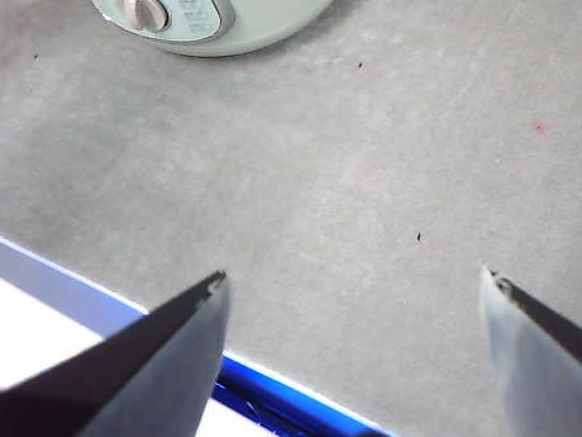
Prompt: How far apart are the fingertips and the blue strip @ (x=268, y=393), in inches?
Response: Around 11.2 inches.

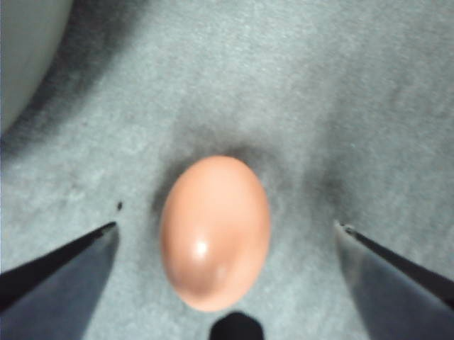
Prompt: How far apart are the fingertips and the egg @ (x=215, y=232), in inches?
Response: Around 0.9 inches.

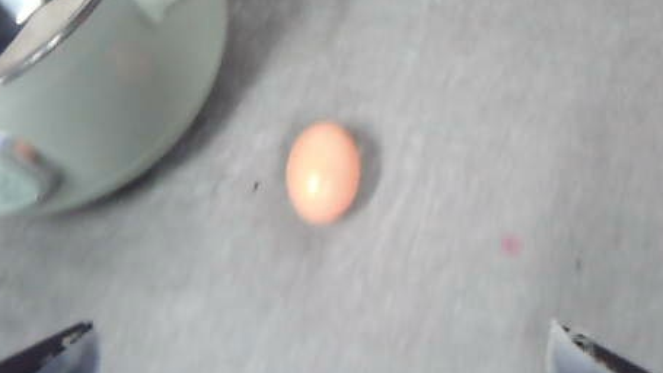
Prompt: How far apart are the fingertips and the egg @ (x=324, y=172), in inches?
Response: Around 9.2 inches.

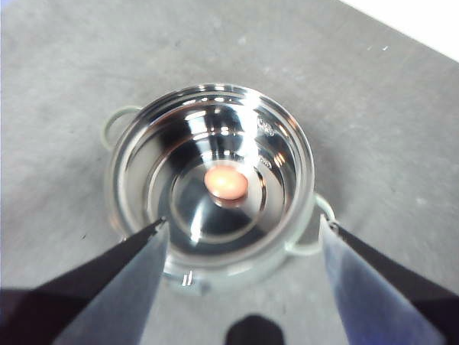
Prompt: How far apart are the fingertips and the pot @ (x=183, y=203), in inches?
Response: Around 13.1 inches.

